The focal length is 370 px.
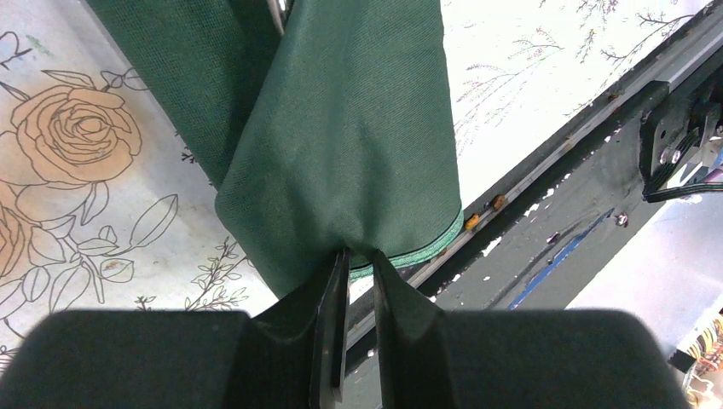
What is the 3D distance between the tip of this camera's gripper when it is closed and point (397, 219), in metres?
0.024

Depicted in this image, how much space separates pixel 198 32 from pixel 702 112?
13.07 inches

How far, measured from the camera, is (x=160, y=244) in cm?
11.7

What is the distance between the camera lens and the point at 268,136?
103 mm

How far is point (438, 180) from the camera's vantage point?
14.6cm

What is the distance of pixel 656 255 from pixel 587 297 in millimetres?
118

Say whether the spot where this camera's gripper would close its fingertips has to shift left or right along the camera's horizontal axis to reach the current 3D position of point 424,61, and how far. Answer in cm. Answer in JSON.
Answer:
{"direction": "right", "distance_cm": 2.4}

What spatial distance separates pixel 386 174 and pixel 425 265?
3.40 inches

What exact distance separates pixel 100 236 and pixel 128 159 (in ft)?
0.081

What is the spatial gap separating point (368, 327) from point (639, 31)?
0.749ft

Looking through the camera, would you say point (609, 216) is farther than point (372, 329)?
Yes

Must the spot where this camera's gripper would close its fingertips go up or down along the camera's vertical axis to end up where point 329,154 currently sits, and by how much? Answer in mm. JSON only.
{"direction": "up", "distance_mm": 36}

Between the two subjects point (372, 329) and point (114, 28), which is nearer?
point (114, 28)

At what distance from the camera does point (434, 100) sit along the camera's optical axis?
138mm

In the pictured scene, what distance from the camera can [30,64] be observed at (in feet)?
0.284

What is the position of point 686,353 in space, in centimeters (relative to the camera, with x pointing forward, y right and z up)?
(61.3, 54.6, -24.4)

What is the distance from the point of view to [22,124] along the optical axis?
90mm

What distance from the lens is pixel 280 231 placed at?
12.0 centimetres

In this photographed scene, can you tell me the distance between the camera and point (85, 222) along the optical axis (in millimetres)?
104

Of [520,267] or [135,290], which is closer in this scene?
[135,290]

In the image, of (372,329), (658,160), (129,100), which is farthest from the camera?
(658,160)

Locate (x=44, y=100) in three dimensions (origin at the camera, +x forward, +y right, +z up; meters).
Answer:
(0.090, -0.079, 0.027)

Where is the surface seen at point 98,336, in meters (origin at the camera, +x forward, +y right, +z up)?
(0.033, -0.024, -0.012)

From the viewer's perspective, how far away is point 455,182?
0.154 meters

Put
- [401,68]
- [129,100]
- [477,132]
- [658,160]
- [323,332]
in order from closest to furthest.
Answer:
[323,332]
[129,100]
[401,68]
[477,132]
[658,160]

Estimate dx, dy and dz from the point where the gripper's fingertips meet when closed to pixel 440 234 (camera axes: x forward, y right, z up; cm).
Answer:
(0.0, 3.4, 0.8)

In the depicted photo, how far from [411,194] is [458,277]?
0.086 m
